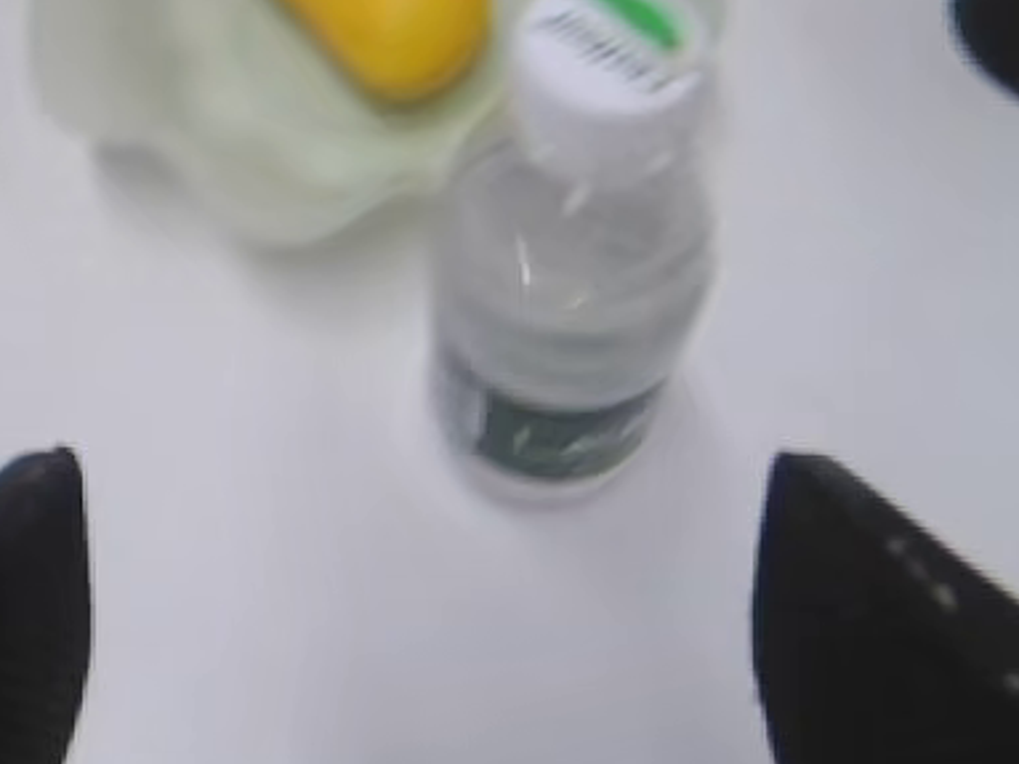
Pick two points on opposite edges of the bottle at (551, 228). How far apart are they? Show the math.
Physical size ≈ 5.5 cm
Edges: (437, 228), (711, 228)
Size in pixels = 711 - 437 = 274 px
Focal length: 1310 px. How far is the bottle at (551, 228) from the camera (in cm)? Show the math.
Depth = focal length · physical size / size in pixels = 1310 · 5.5 / 274 = 26.3 cm
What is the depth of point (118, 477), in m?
0.355
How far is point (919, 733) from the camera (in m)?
0.087
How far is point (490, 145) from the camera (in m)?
0.254
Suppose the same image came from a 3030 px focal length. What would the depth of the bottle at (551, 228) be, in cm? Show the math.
Depth = focal length · physical size / size in pixels = 3030 · 5.5 / 274 = 60.8 cm
